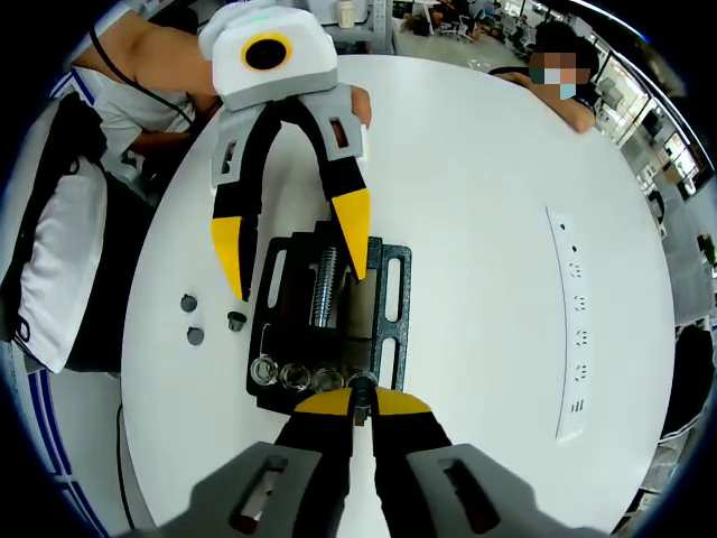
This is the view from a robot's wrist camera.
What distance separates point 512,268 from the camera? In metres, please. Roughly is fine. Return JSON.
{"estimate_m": 0.21}
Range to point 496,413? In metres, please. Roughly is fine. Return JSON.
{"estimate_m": 0.17}
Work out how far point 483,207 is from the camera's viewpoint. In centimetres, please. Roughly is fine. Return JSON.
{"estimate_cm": 23}
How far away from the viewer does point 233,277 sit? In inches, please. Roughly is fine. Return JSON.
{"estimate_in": 5}
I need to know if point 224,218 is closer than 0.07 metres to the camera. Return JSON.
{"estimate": false}
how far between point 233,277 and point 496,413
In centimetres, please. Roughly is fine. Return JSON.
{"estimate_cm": 24}
